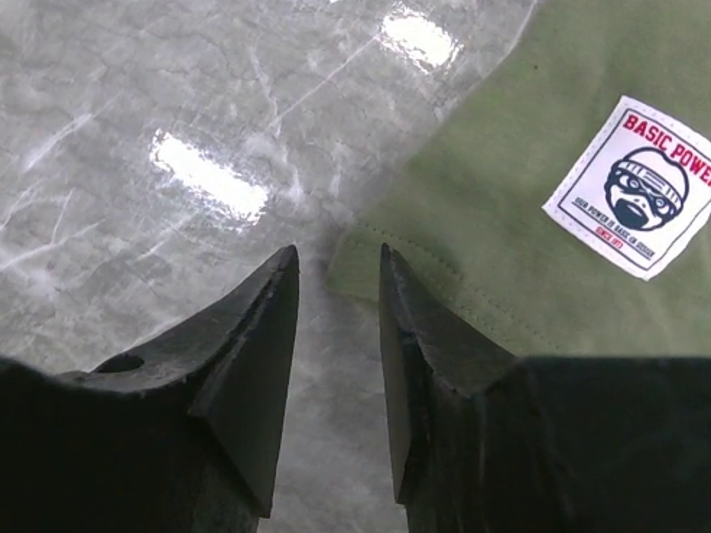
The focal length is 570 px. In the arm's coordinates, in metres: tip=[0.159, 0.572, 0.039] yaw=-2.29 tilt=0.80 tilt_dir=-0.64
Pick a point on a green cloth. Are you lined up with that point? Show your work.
Green cloth: at (681, 12)
Where the gripper would land, going straight down: (344, 251)
Gap right in the image: about 0.094 m
Gap up in the image: about 0.067 m
Image right, in the arm's axes = (cos(yaw), sin(yaw)) = (cos(-2.29), sin(-2.29)) = (-0.659, -0.752)
Image up, in the arm's axes = (-sin(yaw), cos(yaw)) = (0.752, -0.659)
Move = gap right * image right + gap up * image up = 0.094 * (-0.659, -0.752) + 0.067 * (0.752, -0.659) = (-0.012, -0.115) m
Goal = tip + move = (0.159, 0.572) + (-0.012, -0.115) = (0.147, 0.457) m
Distance to move = sqrt((-0.012)^2 + (-0.115)^2) = 0.116 m
Lined up (within 0.02 m)? 0.116 >= 0.02, so no
